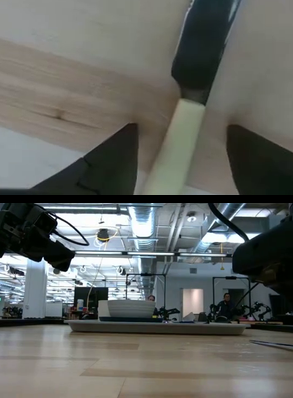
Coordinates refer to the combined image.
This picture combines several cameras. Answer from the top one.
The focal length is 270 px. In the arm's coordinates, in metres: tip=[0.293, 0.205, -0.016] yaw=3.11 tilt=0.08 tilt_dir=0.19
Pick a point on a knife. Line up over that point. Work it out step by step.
Knife: at (206, 25)
Where the gripper would land: (183, 132)
Error right in the image ≈ 0.006 m
Error up in the image ≈ 0.042 m
Image right, in the arm's axes = (cos(yaw), sin(yaw)) = (cos(3.11), sin(3.11)) = (-1.000, 0.032)
Image up, in the arm's axes = (-sin(yaw), cos(yaw)) = (-0.032, -1.000)
Move = error right * image right + error up * image up = 0.006 * (-1.000, 0.032) + 0.042 * (-0.032, -1.000) = (-0.007, -0.042) m
Goal = tip + move = (0.293, 0.205) + (-0.007, -0.042) = (0.286, 0.163) m
Length of the move = sqrt((-0.007)^2 + (-0.042)^2) = 0.043 m
Lined up already (within 0.02 m)? 0.043 >= 0.02, so no
